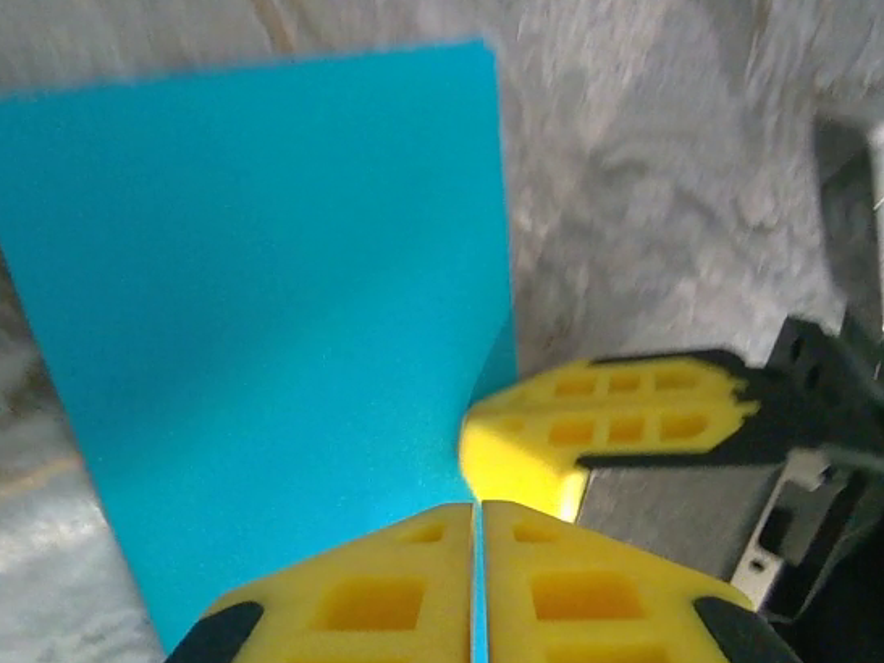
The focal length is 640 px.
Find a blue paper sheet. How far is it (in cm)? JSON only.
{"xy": [257, 254], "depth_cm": 11.4}
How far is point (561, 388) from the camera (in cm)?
15.9
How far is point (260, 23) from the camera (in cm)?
10.6
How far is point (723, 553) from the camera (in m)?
0.122
